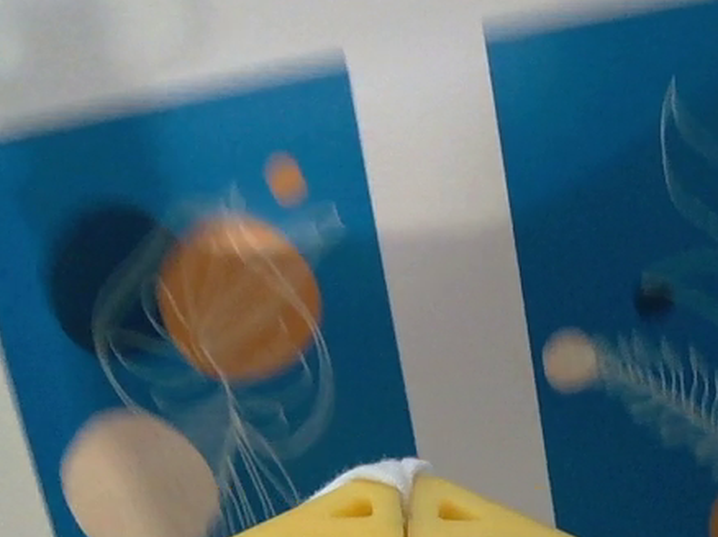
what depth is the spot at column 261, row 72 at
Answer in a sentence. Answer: It's about 59.2 centimetres away.
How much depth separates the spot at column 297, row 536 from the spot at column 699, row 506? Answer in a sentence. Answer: The spot at column 699, row 506 is 52.0 centimetres farther back.
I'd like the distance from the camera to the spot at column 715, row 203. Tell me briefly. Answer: 54.5 centimetres, roughly.
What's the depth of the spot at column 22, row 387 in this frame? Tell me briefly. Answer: Depth: 69.0 centimetres.
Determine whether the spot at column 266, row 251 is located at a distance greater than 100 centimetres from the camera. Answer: No.
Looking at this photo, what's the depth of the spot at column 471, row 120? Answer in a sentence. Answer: That's 56.8 centimetres.
